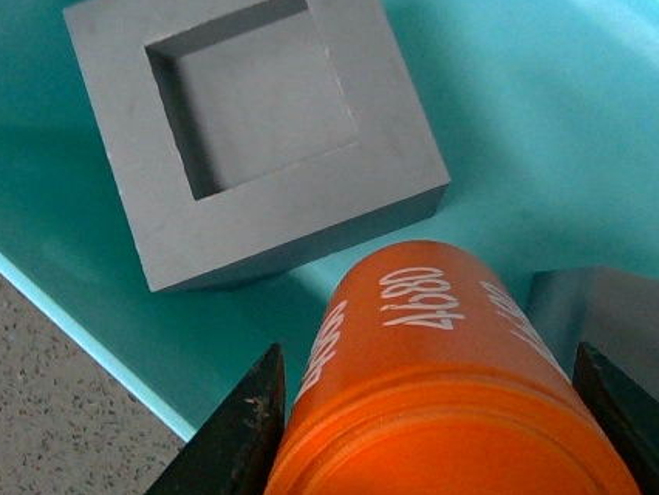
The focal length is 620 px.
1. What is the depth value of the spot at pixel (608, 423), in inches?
That's 3.2 in.
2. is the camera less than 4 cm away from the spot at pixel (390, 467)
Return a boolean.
False
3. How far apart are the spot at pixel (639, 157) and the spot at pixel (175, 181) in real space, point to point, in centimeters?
Just about 18.2 cm.
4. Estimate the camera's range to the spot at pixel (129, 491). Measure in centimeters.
Around 25.9 cm.
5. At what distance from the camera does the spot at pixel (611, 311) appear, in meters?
That's 0.162 m.
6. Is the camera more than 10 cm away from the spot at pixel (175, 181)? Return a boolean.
True
